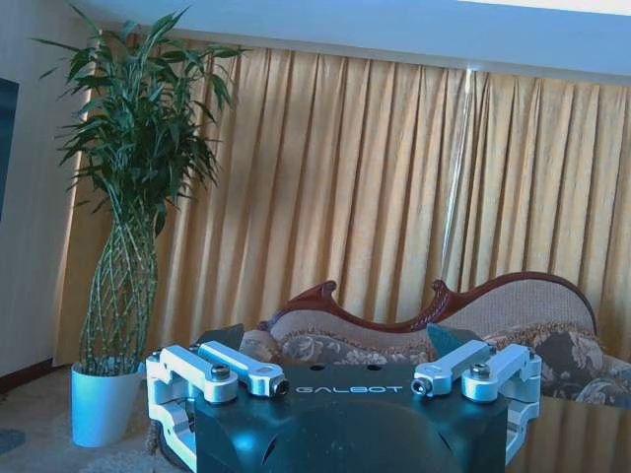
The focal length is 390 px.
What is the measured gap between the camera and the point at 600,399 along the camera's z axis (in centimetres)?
142.1

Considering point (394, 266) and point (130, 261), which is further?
point (394, 266)

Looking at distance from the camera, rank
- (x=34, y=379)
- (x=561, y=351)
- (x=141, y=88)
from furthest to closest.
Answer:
(x=34, y=379), (x=141, y=88), (x=561, y=351)

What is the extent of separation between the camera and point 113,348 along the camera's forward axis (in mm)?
1983

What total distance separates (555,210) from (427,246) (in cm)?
89.1

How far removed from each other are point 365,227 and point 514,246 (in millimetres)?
992

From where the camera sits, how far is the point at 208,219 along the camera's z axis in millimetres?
2613

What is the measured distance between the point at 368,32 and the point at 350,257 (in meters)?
1.340

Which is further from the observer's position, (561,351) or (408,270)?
(408,270)

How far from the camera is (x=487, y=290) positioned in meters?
2.013

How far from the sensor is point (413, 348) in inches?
71.60

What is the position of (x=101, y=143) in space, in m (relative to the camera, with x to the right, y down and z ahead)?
(-1.039, -0.473, 1.859)

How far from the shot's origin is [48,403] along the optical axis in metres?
2.164

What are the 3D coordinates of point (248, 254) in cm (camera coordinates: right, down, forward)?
(-45.7, 8.9, 262.0)

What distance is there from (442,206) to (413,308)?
695 mm

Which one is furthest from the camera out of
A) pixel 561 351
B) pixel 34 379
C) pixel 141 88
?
pixel 34 379

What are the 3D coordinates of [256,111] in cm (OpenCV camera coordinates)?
(-40.5, -87.7, 262.0)

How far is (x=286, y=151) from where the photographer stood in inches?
102.77

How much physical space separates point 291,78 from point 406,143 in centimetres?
89.2

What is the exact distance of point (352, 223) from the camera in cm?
257.6

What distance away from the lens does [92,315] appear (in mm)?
1847

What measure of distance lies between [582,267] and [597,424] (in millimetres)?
2204

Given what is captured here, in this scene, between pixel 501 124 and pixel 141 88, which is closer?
pixel 141 88
